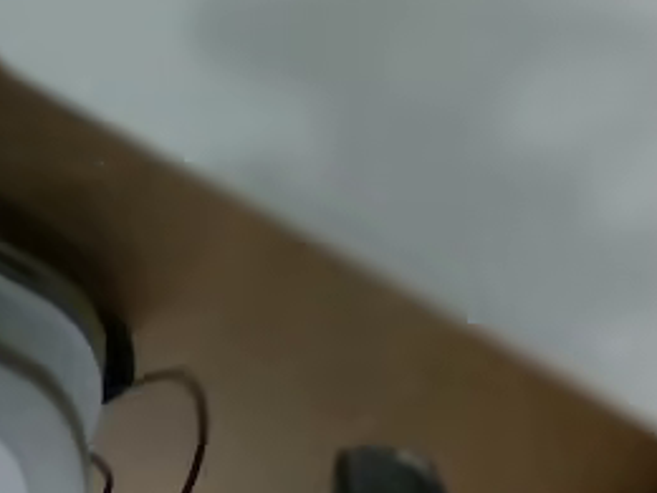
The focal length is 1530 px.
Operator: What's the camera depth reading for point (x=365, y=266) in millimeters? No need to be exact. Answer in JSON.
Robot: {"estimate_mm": 493}
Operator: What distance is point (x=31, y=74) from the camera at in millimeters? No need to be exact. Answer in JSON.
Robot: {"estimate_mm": 469}
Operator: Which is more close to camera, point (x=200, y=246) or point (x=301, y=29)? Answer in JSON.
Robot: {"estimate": "point (x=301, y=29)"}
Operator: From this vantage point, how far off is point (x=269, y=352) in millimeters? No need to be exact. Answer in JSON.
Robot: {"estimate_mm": 1404}
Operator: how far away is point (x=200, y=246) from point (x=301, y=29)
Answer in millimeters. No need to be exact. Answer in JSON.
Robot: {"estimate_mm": 913}
